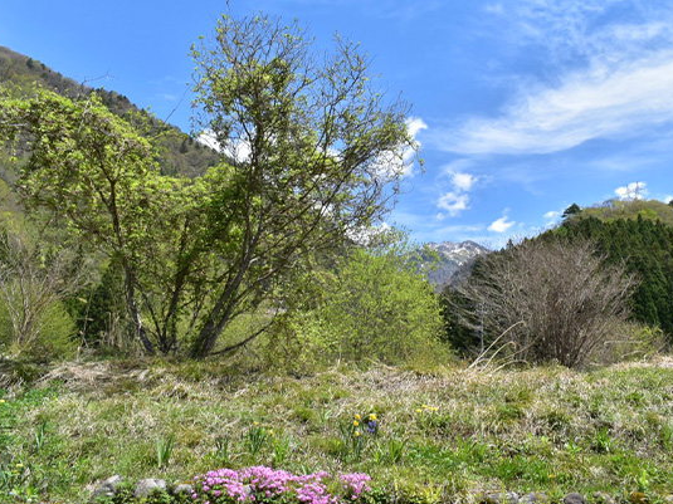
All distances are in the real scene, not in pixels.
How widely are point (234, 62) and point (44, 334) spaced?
19.4m

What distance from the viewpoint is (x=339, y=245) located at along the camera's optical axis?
8162 mm

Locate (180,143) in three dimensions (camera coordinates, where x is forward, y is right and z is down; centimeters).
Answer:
(833, -292, -204)

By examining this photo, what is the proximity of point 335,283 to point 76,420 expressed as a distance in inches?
249

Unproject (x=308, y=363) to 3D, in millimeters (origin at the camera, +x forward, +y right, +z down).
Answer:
(7331, -448, 1846)

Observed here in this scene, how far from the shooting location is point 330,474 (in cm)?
312

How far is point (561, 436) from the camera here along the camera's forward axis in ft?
12.5

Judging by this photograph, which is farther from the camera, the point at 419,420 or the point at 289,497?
the point at 419,420

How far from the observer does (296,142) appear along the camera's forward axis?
24.5 feet

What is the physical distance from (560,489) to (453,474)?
660 millimetres

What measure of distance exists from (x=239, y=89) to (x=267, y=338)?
4954mm

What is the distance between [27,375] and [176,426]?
3.41 meters

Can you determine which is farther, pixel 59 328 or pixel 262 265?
pixel 59 328

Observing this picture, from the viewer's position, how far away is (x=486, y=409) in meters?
4.29

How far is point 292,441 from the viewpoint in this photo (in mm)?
3753

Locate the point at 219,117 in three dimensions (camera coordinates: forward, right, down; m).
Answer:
(7.23, -1.91, -2.21)

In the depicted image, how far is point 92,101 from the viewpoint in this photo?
6.76m

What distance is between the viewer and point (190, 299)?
8.65m

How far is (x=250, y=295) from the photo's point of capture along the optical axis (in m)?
8.66

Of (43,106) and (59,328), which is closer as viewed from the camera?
(43,106)

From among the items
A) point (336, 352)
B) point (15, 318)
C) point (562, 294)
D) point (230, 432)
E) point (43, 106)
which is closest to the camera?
point (230, 432)

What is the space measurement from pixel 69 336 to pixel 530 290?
25.5 metres

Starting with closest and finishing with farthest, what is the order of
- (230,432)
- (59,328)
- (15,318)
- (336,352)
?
(230,432)
(336,352)
(15,318)
(59,328)
